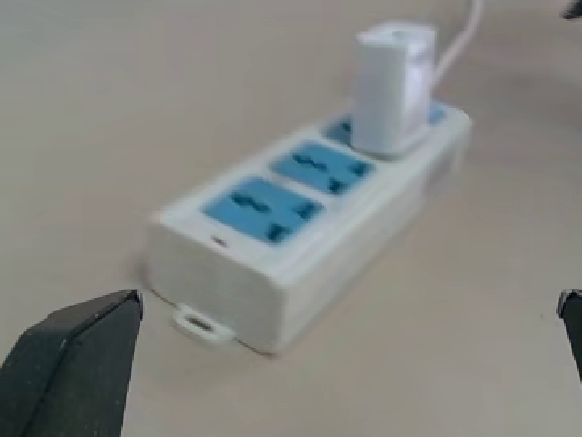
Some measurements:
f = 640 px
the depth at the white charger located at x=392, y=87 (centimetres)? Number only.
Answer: 24.9
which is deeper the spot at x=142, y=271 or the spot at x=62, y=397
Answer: spot at x=142, y=271
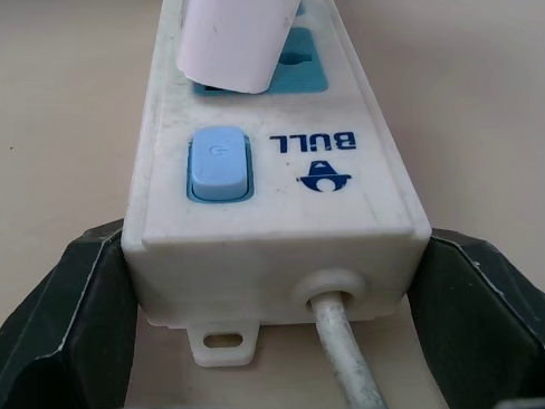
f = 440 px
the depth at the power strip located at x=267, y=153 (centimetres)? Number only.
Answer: 9.0
